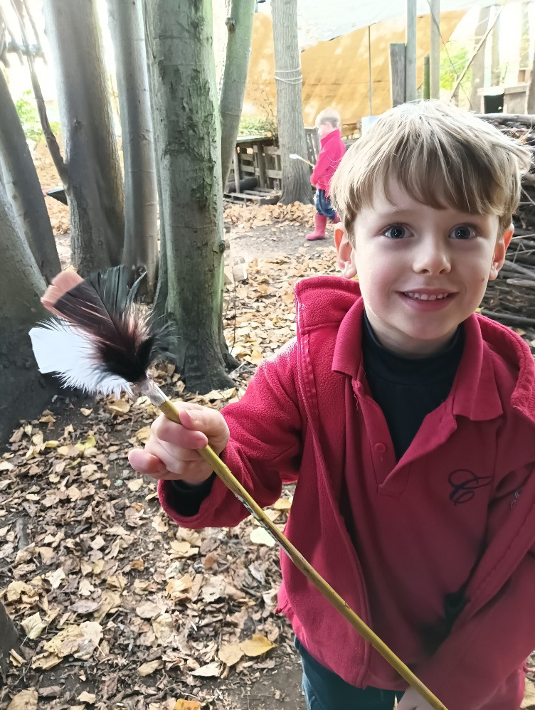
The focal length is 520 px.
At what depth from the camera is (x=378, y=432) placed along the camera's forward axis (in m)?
1.10

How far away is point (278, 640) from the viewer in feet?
7.06

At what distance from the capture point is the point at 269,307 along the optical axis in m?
5.16

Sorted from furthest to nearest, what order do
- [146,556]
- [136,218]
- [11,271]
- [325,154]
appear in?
[325,154]
[136,218]
[11,271]
[146,556]

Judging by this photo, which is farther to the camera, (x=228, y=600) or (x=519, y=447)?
(x=228, y=600)

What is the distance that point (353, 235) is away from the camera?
1149 mm

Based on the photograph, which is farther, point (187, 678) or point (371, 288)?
point (187, 678)

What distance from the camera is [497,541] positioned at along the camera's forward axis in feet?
3.69

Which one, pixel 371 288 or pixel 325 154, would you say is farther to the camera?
pixel 325 154

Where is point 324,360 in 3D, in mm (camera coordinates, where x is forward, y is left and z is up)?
(1166, -128, -12)

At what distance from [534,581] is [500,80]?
56.8 feet

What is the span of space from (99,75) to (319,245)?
3656mm

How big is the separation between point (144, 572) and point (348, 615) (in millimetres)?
1729

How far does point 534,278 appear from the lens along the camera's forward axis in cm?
405

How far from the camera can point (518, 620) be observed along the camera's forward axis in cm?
113

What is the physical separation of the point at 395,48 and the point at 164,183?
16.3 ft

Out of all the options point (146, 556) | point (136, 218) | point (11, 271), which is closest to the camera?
point (146, 556)

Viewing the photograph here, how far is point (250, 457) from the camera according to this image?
114 centimetres

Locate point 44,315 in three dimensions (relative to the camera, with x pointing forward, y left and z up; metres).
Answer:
(3.38, 1.45, 0.26)

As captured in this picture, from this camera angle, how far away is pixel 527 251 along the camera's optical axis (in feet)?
13.1

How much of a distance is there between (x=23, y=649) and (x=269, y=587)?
1.04m

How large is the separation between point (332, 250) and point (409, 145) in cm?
602

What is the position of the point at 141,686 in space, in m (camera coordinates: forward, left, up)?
(1.98, 0.48, -1.27)
